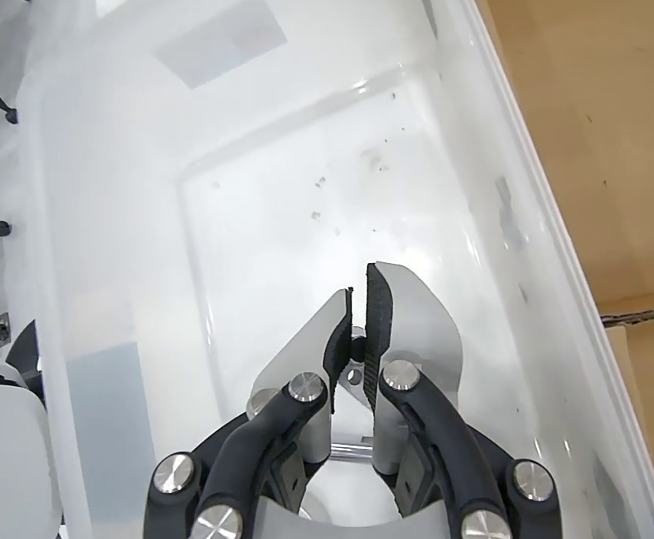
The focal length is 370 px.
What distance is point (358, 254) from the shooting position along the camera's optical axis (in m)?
0.22

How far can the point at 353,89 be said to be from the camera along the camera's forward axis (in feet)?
0.76

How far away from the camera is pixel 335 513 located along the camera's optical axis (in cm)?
20.9

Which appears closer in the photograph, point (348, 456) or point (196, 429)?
point (348, 456)

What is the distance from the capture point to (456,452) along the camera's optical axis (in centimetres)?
6.9

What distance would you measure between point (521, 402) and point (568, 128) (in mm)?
151

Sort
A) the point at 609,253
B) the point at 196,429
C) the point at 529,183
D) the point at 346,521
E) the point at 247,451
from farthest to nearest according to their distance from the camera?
the point at 196,429
the point at 346,521
the point at 609,253
the point at 529,183
the point at 247,451

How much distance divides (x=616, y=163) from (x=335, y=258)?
165 millimetres

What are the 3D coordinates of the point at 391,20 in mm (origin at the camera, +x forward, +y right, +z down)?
(222, 40, -157)

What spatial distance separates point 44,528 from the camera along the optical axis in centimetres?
31.2

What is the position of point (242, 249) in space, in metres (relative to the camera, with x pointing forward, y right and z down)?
(0.254, -0.054, -0.015)

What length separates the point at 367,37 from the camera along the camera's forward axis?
22.8cm

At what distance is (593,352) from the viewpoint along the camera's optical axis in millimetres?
94

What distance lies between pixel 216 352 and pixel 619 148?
0.27 meters

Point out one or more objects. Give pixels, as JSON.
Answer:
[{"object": "clear plastic bin", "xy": [98, 211]}]

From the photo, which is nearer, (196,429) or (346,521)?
(346,521)

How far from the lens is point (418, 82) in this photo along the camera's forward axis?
21.5 centimetres

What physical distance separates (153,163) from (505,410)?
11.28 inches
